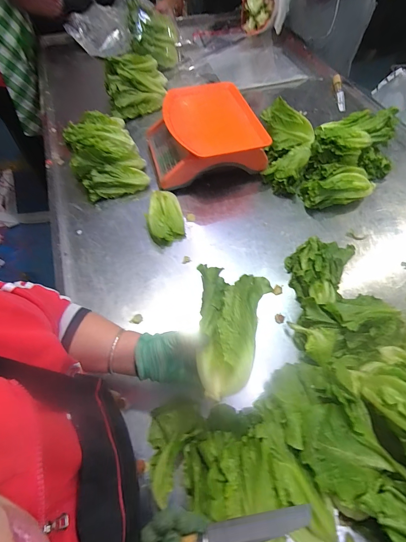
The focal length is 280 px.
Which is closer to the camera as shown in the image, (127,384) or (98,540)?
(98,540)

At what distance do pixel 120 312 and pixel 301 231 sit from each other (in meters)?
0.463

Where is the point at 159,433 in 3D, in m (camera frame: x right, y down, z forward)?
(-0.070, 0.264, 0.464)

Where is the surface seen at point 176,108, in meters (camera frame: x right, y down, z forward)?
(-0.072, -0.444, 0.749)

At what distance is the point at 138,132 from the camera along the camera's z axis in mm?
927

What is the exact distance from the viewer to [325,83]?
42.31 inches

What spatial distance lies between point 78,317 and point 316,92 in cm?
119.1

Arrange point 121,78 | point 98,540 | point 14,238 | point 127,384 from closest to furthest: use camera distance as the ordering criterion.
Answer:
point 98,540
point 127,384
point 121,78
point 14,238

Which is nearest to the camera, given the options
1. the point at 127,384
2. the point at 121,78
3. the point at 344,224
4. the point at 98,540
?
the point at 98,540

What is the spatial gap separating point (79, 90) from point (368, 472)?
1.461m

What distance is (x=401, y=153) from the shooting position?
2.824 ft

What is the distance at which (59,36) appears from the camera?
45.62 inches

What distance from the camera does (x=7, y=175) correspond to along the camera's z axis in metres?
1.865

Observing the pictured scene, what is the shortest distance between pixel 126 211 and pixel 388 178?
2.473ft

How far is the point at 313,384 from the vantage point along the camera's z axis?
1.475 ft

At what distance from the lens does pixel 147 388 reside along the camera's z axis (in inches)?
22.63

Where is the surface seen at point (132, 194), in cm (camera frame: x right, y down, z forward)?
(-18.7, -20.5, 73.8)

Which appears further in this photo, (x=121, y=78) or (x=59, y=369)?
(x=121, y=78)

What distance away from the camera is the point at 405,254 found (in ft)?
2.099

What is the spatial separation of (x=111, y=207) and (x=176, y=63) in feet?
2.490

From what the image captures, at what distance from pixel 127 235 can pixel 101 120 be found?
37.9 centimetres

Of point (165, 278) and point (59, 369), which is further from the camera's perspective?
point (165, 278)

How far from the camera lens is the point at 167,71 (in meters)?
1.107
